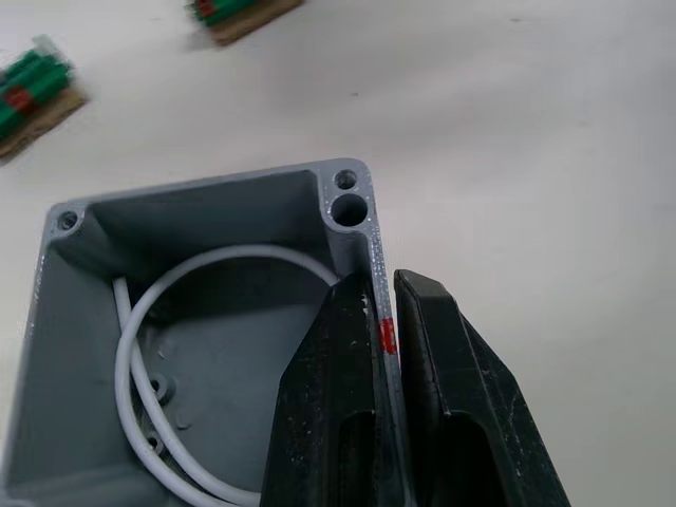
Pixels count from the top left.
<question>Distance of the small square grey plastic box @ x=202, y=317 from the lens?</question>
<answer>Roughly 113 mm.</answer>
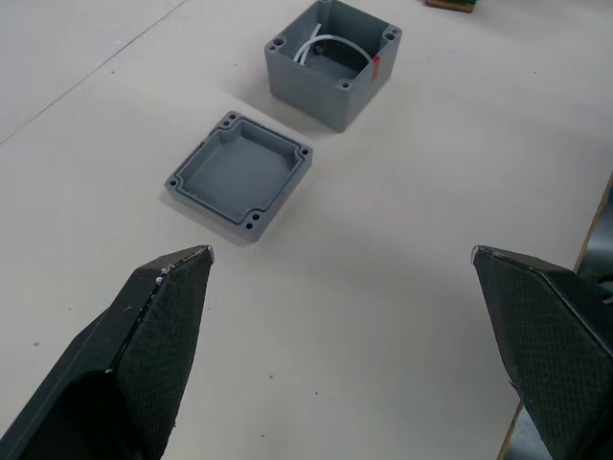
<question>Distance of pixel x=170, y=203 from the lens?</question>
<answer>Roughly 262 mm.</answer>
